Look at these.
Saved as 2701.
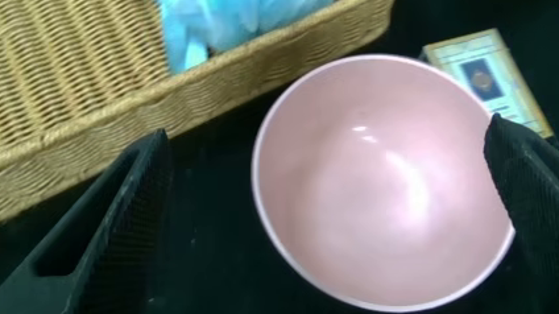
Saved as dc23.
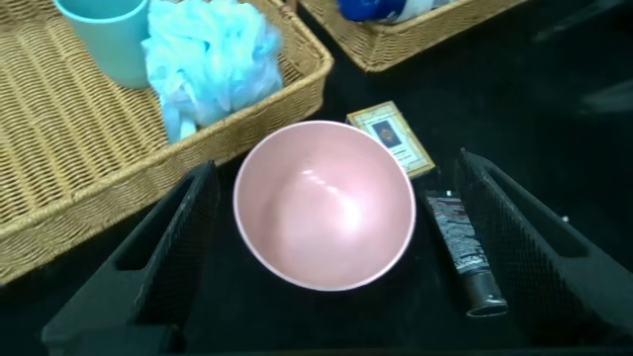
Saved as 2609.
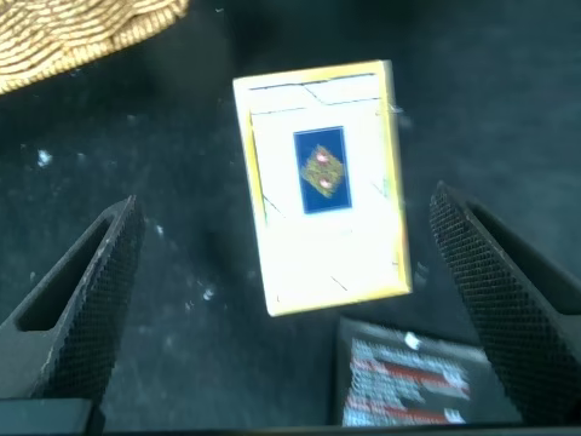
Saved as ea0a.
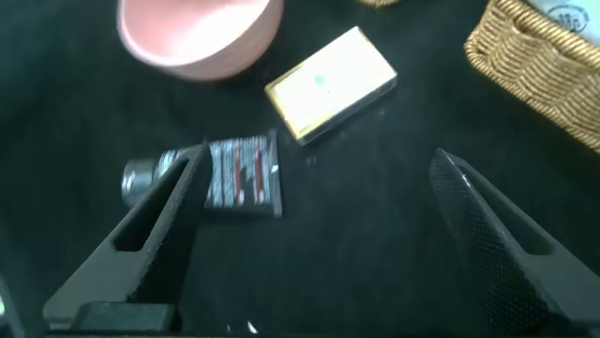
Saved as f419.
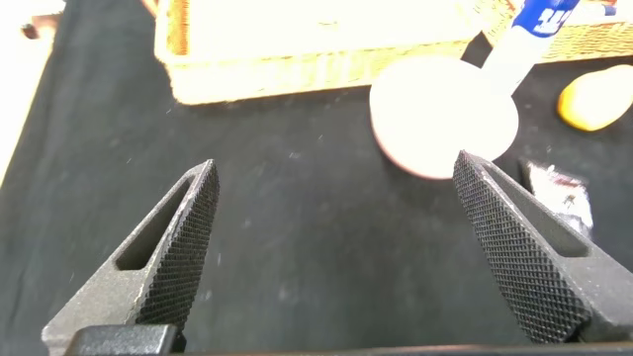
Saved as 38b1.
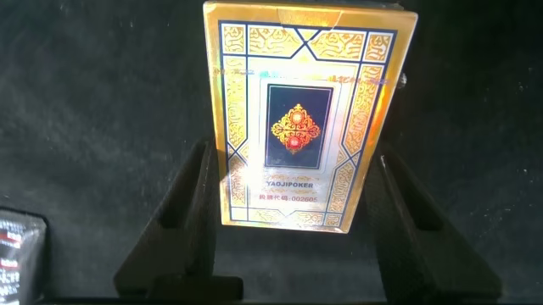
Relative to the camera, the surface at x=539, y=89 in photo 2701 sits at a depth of 330 millimetres.
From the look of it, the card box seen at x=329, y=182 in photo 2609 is 158 millimetres from the camera.
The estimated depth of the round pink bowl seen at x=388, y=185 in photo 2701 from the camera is 294 millimetres.
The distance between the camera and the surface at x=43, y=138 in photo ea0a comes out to 349 millimetres.
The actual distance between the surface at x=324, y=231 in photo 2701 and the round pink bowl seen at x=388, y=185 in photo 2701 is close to 56 millimetres.
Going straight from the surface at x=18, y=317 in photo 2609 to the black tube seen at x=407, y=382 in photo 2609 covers 163 millimetres.
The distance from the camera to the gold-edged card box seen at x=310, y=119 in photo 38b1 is 104 millimetres.
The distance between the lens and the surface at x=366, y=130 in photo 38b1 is 105 millimetres.
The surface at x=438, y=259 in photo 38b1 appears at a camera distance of 78 millimetres.
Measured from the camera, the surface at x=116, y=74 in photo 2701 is 329 millimetres away.
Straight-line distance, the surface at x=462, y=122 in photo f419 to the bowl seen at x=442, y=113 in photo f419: 25 millimetres.
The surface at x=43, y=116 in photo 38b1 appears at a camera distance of 115 millimetres.
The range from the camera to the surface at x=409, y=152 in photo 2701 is 294 millimetres.
